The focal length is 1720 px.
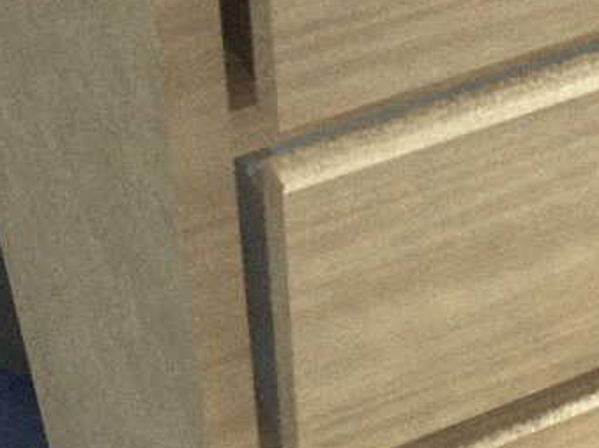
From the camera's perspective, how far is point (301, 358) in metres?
0.408

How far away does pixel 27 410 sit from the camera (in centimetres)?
95.4

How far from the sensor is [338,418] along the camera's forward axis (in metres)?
0.431

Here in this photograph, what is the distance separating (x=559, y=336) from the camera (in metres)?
0.447

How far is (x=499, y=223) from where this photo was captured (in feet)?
1.326

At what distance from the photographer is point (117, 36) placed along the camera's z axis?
37.6cm

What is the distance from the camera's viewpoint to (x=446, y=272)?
0.409 meters

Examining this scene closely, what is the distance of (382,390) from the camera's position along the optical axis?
16.95 inches
